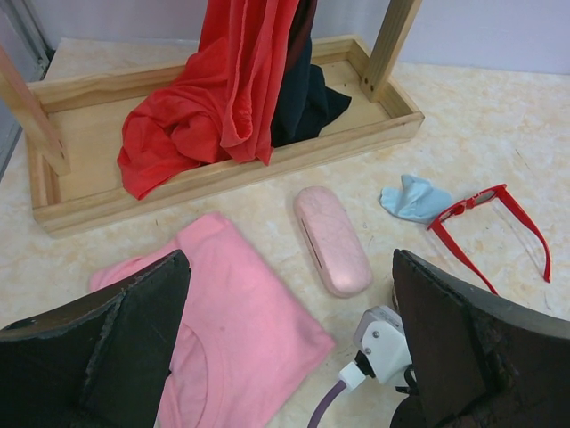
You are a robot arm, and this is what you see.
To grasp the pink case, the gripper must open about 65 mm.
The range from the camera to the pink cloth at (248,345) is 379 mm.
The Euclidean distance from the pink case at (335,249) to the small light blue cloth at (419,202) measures 175 mm.
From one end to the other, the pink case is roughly 155 mm.
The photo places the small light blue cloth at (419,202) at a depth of 526 mm.
